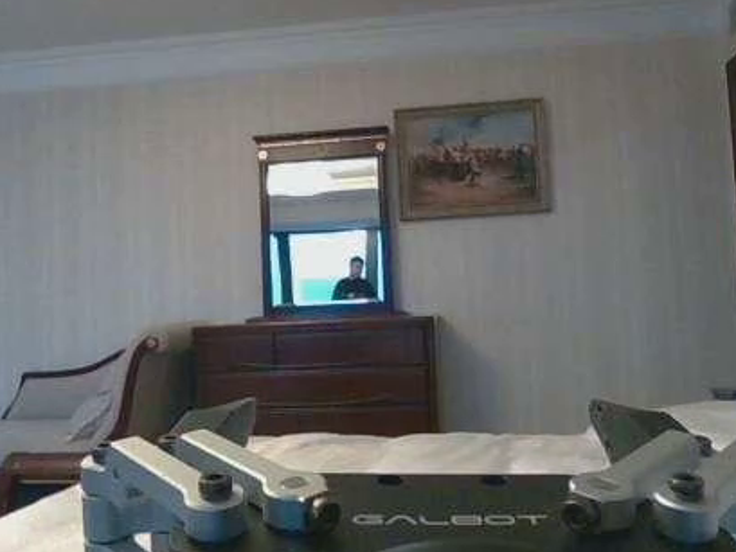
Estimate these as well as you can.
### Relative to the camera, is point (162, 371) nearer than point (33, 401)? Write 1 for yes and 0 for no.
1

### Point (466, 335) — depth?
Depth: 3.58 meters.

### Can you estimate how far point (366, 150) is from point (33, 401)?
I'd say 2.20 meters.

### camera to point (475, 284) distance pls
Roughly 3.58 meters.

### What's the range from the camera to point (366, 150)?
It's about 3.65 meters away.

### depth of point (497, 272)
3.57 meters, roughly.

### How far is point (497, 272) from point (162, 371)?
My estimate is 1.68 meters.

